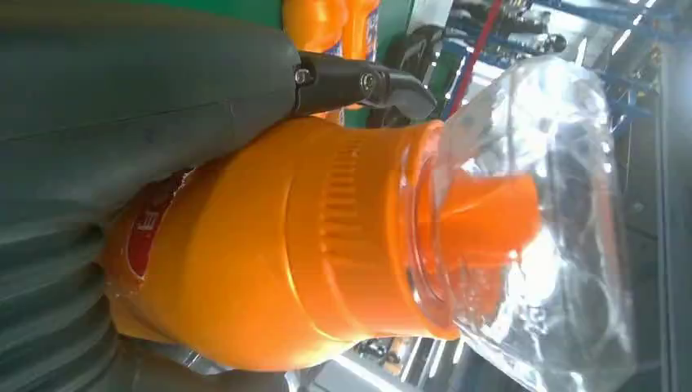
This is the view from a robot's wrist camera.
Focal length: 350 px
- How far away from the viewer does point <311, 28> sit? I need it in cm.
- 38.1 cm.
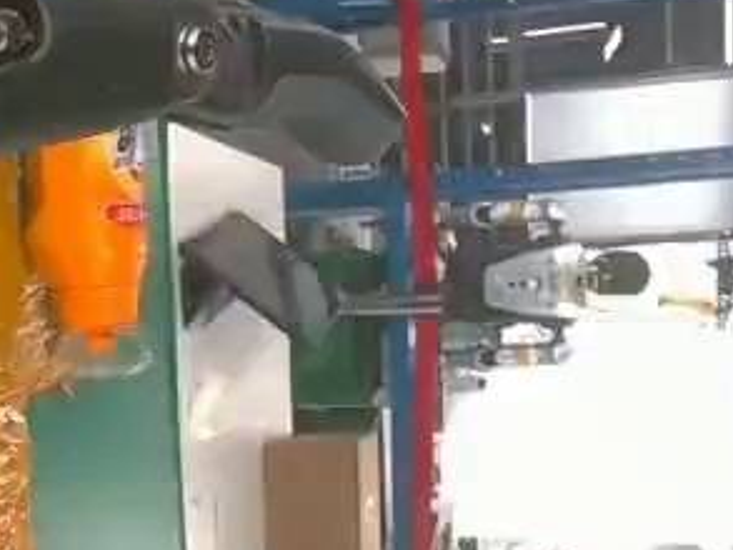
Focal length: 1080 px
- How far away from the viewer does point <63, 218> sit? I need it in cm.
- 58.4 cm.
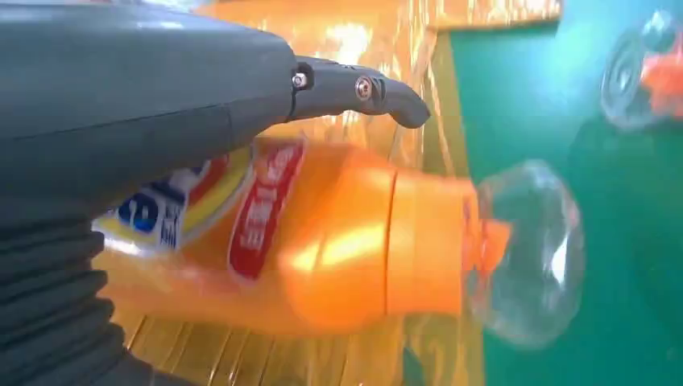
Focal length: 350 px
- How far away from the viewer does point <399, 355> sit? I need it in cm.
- 13.3 cm.
